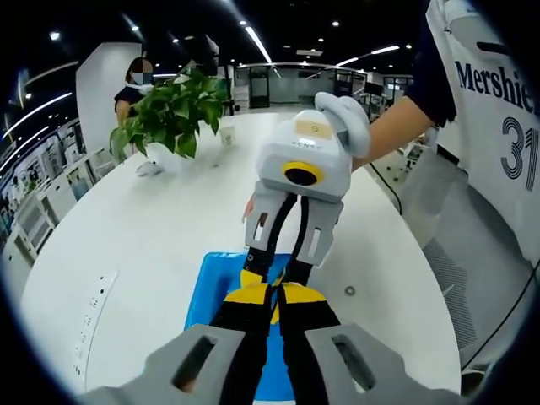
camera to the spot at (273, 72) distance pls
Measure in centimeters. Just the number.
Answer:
487.2
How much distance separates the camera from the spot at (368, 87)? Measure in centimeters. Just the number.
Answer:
331.1
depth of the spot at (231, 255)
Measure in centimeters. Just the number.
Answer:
21.2
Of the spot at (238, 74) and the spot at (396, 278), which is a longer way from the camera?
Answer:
spot at (238, 74)
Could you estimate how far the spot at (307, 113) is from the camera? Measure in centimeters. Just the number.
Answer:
12.4
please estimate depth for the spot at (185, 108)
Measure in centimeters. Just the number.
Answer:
35.3
